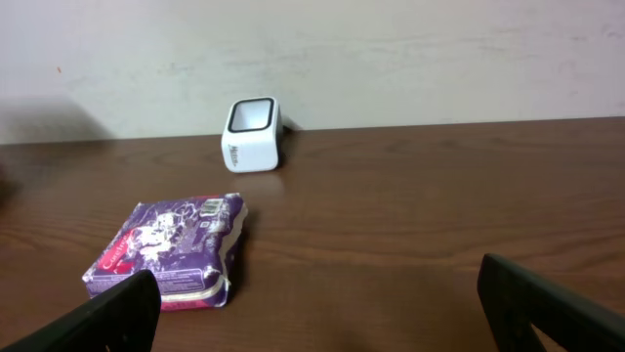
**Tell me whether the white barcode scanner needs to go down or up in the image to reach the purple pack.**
down

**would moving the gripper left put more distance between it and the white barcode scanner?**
No.

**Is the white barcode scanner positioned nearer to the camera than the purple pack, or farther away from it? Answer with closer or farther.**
farther

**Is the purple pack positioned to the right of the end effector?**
No.

